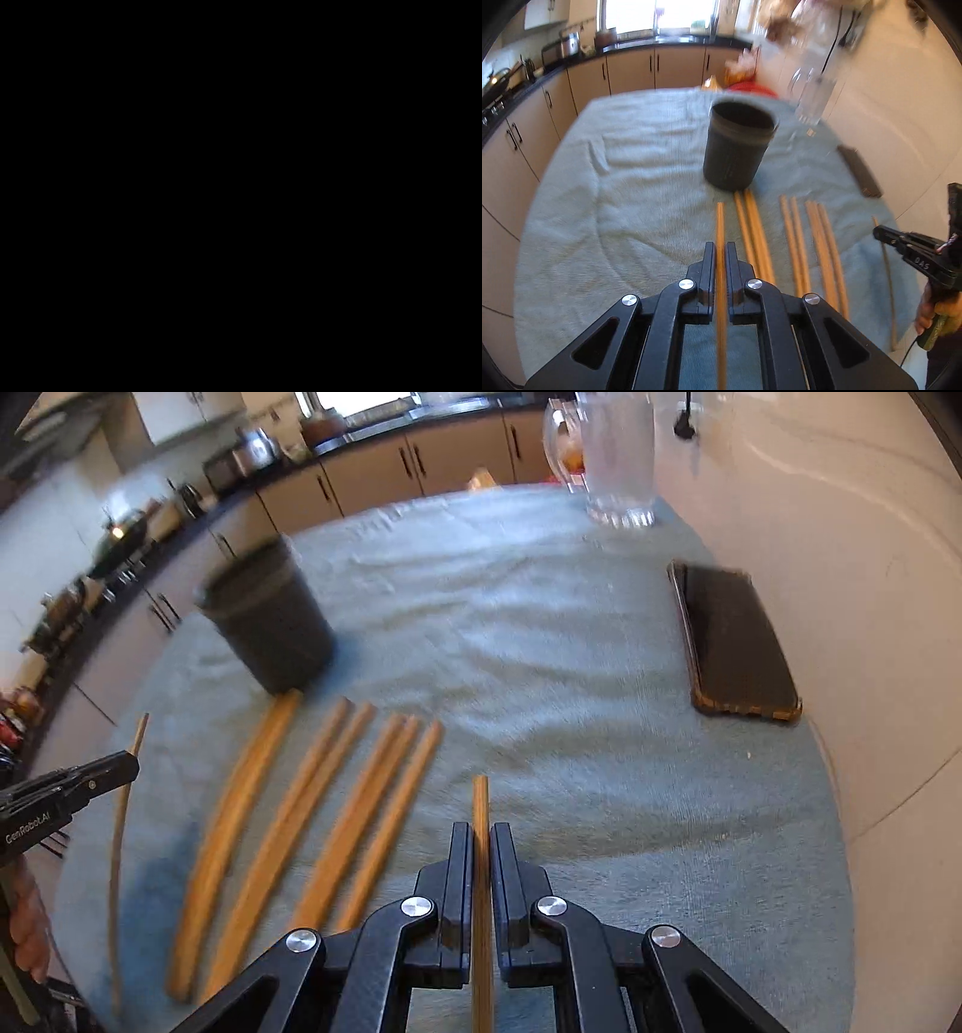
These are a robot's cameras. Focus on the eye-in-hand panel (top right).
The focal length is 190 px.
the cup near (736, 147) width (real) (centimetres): 6.9
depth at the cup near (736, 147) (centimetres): 19.1
